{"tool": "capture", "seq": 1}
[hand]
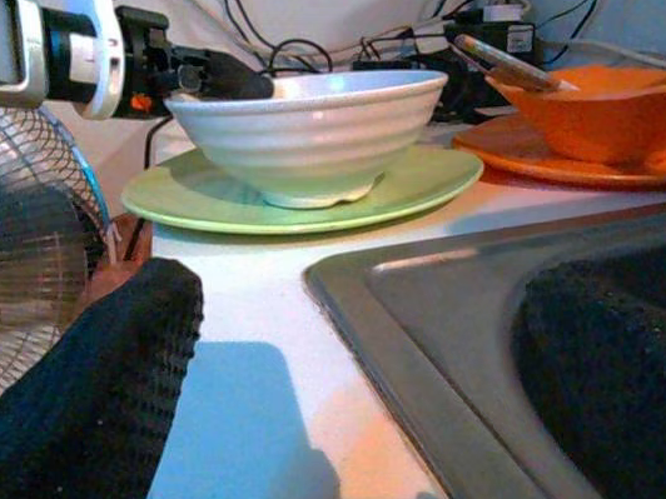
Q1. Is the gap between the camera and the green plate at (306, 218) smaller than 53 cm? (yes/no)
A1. Yes

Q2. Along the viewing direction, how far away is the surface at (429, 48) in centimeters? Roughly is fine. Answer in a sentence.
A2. The surface at (429, 48) is at a depth of 69 cm.

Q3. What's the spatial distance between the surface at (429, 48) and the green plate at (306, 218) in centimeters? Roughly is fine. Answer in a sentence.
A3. The vector from the surface at (429, 48) to the green plate at (306, 218) has a length of 52 cm.

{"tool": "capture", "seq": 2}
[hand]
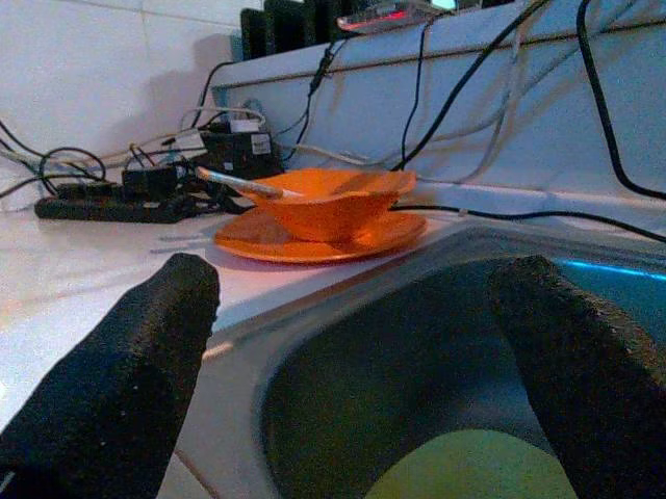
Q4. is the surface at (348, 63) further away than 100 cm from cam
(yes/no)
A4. No

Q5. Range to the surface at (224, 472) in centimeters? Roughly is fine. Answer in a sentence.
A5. The surface at (224, 472) sits 15 cm from the camera.

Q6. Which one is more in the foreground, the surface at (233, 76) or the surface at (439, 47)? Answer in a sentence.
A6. Between the surface at (439, 47) and the surface at (233, 76), the nearer to the camera turns out to be the surface at (439, 47).

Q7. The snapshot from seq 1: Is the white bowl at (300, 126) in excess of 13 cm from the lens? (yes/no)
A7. Yes

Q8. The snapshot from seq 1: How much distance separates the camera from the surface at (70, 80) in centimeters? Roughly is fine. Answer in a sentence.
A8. Seen from the camera, the surface at (70, 80) lies at a depth of 28 cm.

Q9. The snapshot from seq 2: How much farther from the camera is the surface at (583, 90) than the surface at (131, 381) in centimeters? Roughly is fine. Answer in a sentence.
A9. From the camera, the surface at (583, 90) is more distant than the surface at (131, 381) by 35 cm.

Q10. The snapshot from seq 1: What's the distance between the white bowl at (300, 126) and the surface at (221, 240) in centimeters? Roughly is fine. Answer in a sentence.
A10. A straight line from the white bowl at (300, 126) to the surface at (221, 240) would be 8 cm long.

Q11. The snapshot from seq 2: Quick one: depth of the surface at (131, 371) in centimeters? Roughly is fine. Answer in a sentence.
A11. The picture puts the surface at (131, 371) at a depth of 6 cm.

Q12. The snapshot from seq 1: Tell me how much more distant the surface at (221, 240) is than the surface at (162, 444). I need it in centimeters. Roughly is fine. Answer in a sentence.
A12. The front-to-back separation from the surface at (162, 444) back to the surface at (221, 240) is 19 cm.

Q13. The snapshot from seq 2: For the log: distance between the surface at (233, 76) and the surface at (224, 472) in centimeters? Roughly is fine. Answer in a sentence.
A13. The distance separating the surface at (233, 76) and the surface at (224, 472) is roughly 78 cm.

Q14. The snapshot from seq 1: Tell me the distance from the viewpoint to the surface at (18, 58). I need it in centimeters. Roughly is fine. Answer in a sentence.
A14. From the lens, the surface at (18, 58) is about 26 cm away.

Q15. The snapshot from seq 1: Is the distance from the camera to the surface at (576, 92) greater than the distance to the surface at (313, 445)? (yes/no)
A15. Yes

